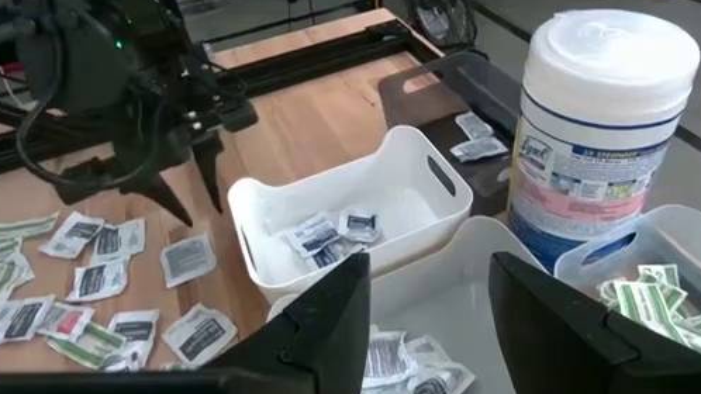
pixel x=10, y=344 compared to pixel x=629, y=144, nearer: pixel x=629, y=144
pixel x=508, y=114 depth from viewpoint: 53.7 cm
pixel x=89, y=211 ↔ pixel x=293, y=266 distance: 27.5 cm
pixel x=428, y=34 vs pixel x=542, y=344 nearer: pixel x=542, y=344
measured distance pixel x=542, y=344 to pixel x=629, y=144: 25.4 cm
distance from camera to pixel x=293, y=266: 44.8 cm
